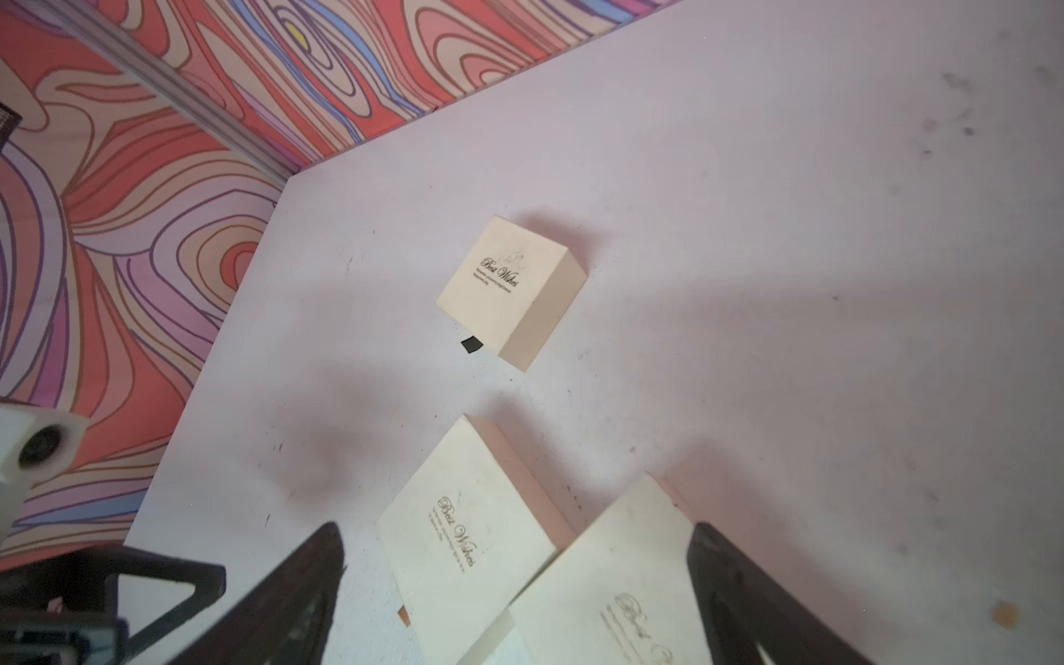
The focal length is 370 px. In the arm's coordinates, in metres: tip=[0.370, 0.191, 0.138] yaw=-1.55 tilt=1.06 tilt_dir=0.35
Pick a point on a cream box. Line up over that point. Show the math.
Cream box: at (607, 608)
Spot straight below the gripper: (617, 549)
Error right in the image ≈ -0.006 m
Error up in the image ≈ -0.021 m
Image right, in the arm's axes = (cos(yaw), sin(yaw)) = (cos(-1.55), sin(-1.55)) = (0.021, -1.000)
Image up, in the arm's axes = (-sin(yaw), cos(yaw)) = (1.000, 0.021)
Move = error right × image right + error up × image up = -0.006 × (0.021, -1.000) + (-0.021) × (1.000, 0.021) = (-0.021, 0.006) m
New position = tip + move = (0.370, 0.191) + (-0.021, 0.006) = (0.349, 0.197) m
Distance to move = √((-0.021)² + 0.006²) = 0.022 m
Lined up before moving (within 0.02 m)? 0.022 ≥ 0.02, so no
